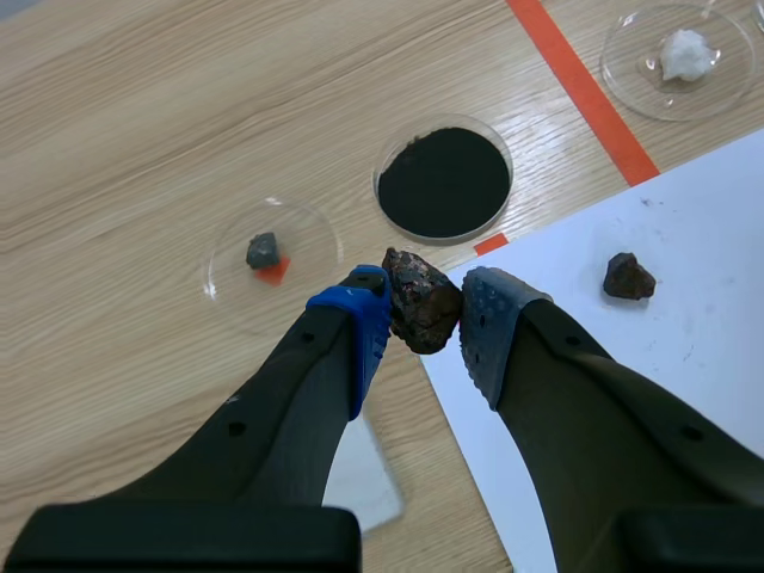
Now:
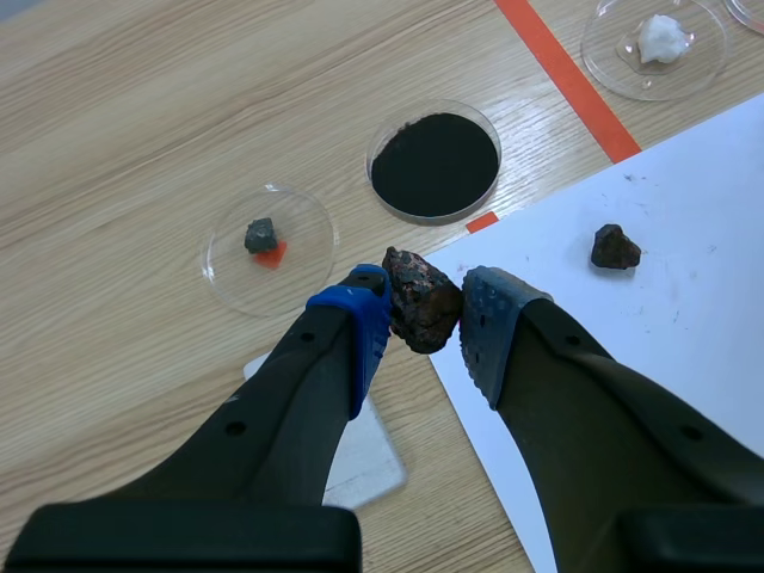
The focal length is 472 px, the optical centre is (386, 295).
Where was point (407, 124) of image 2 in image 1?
[416, 138]
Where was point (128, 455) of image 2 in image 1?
[124, 471]
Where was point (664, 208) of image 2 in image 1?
[681, 235]
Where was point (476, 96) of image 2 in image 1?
[489, 110]
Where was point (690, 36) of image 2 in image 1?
[716, 53]
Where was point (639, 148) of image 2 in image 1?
[657, 171]
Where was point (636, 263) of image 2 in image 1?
[650, 293]
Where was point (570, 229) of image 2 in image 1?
[581, 255]
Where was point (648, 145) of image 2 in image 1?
[667, 167]
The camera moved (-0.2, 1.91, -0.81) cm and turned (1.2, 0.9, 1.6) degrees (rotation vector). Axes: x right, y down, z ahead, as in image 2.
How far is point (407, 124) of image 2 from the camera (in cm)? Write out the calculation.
Match in image 1: (416, 138)
Lens distortion: small
Corrected for the turn = (416, 138) rotated by (-1.2, -0.9, -1.6) degrees = (404, 148)
Disparity in y = 148 - 124 = 24 px
Pixels from centre = 148 - 295 = -147 px
Depth = (focal length * move down - pixels from centre * move ahead) / disparity = (472 * 1.91 - (-147) * (-0.81)) / 24 = (901.52 - 119.07) / 24 = 782.45 / 24 = 32.6 cm
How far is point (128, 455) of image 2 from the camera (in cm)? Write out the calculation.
Match in image 1: (124, 471)
Lens distortion: small
Corrected for the turn = (124, 471) rotated by (-1.2, -0.9, -1.6) degrees = (117, 491)
Disparity in y = 491 - 455 = 36 px
Pixels from centre = 491 - 295 = 196 px
Depth = (focal length * move down - pixels from centre * move ahead) / disparity = (472 * 1.91 - 196 * (-0.81)) / 36 = (901.52 - (-158.76)) / 36 = 1060.28 / 36 = 29.5 cm
